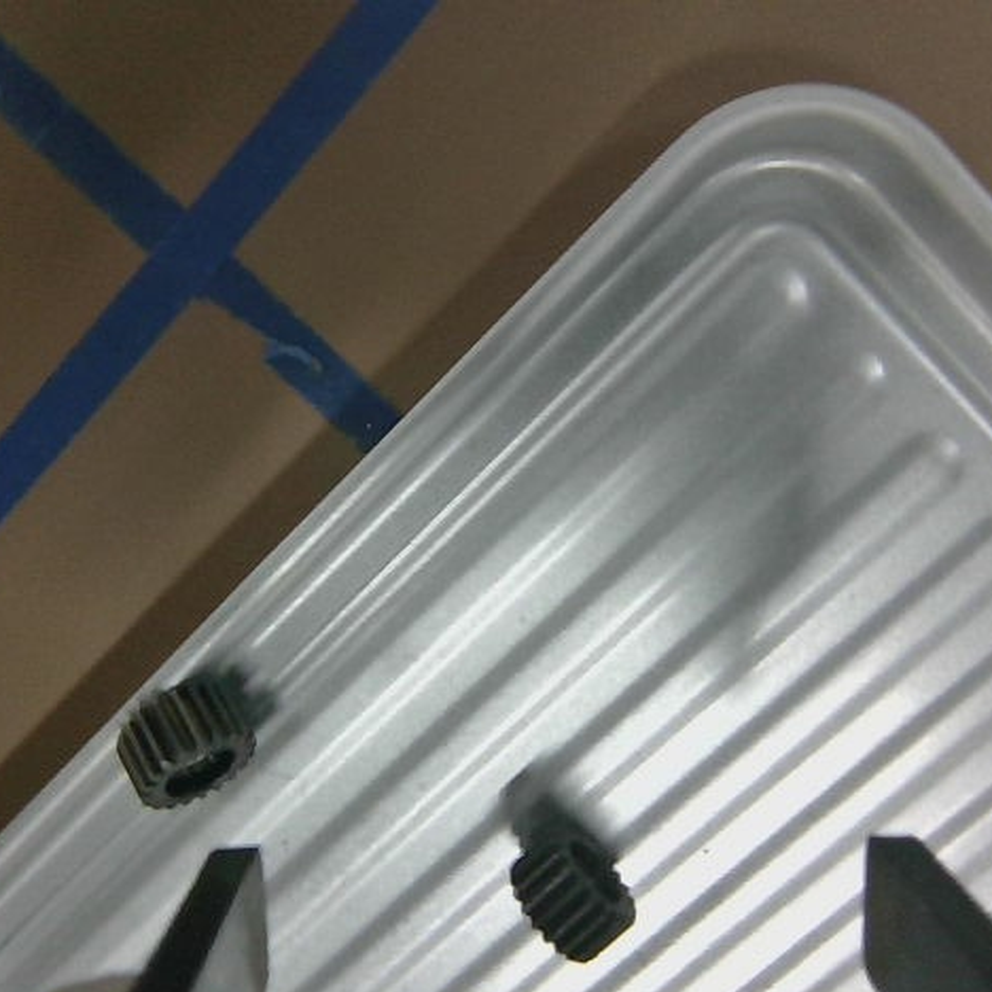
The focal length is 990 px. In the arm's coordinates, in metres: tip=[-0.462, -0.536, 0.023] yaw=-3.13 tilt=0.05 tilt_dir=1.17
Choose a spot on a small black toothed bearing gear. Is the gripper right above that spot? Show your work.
Small black toothed bearing gear: at (187, 740)
Going straight down, the gripper lands at: (551, 798)
Gap right in the picture ≈ -0.062 m
Gap up in the picture ≈ 0.019 m
Picture right, in the arm's axes = (cos(yaw), sin(yaw)) = (cos(-3.13), sin(-3.13)) = (-1.000, -0.012)
Picture up, in the arm's axes = (-sin(yaw), cos(yaw)) = (0.012, -1.000)
Move = gap right · picture right + gap up · picture up = -0.062 · (-1.000, -0.012) + 0.019 · (0.012, -1.000) = (0.062, -0.018) m
Goal = tip + move = (-0.462, -0.536) + (0.062, -0.018) = (-0.400, -0.554) m
Length of the move = √(0.062² + (-0.018)²) = 0.065 m
Lined up (within 0.02 m)? 0.065 ≥ 0.02, so no
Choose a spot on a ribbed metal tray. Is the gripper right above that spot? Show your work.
Ribbed metal tray: at (762, 541)
Going straight down, the gripper lands at: (551, 798)
Gap right in the picture ≈ 0.038 m
Gap up in the picture ≈ 0.049 m
Picture right, in the arm's axes = (cos(yaw), sin(yaw)) = (cos(-3.13), sin(-3.13)) = (-1.000, -0.012)
Picture up, in the arm's axes = (-sin(yaw), cos(yaw)) = (0.012, -1.000)
Move = gap right · picture right + gap up · picture up = 0.038 · (-1.000, -0.012) + 0.049 · (0.012, -1.000) = (-0.037, -0.049) m
Goal = tip + move = (-0.462, -0.536) + (-0.037, -0.049) = (-0.499, -0.585) m
Length of the move = √((-0.037)² + (-0.049)²) = 0.061 m
Lined up (within 0.02 m)? 0.061 ≥ 0.02, so no
